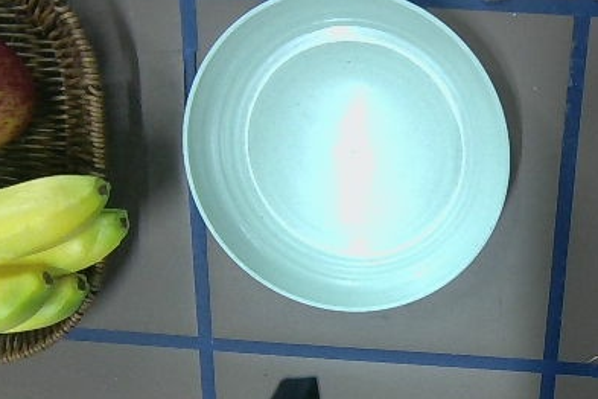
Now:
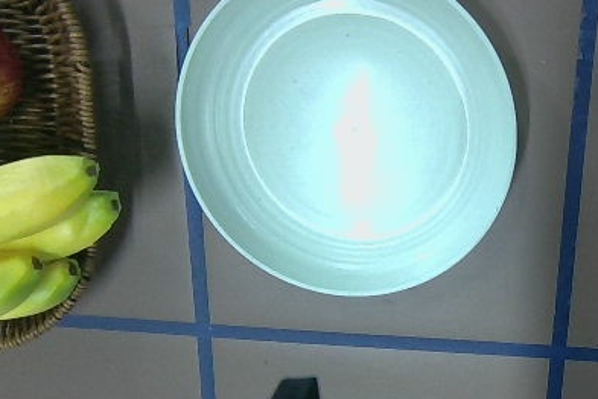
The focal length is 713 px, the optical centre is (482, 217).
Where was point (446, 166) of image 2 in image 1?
[442, 187]
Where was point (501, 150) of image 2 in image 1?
[495, 172]
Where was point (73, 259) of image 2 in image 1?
[82, 274]
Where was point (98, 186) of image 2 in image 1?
[108, 204]
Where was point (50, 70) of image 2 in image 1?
[62, 92]
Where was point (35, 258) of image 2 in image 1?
[46, 273]
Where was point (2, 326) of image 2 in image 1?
[10, 339]
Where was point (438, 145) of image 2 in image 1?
[435, 167]
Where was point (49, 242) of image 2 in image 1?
[60, 258]
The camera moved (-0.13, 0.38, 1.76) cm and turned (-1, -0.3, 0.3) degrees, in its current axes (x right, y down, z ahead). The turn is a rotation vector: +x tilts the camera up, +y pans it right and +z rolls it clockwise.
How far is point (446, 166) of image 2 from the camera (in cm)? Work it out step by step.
Same point in image 1: (442, 187)
Lens distortion: small
Without the rotation = (442, 187) rotated by (1, 0.3, -0.3) degrees = (446, 175)
Parallax in y = 175 - 166 = 9 px, too small to triangulate
Estimated depth ≈ 43.4 cm
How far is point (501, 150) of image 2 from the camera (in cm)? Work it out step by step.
Same point in image 1: (495, 172)
Lens distortion: small
Without the rotation = (495, 172) rotated by (1, 0.3, -0.3) degrees = (498, 159)
Parallax in y = 159 - 150 = 9 px, too small to triangulate
Estimated depth ≈ 41.8 cm
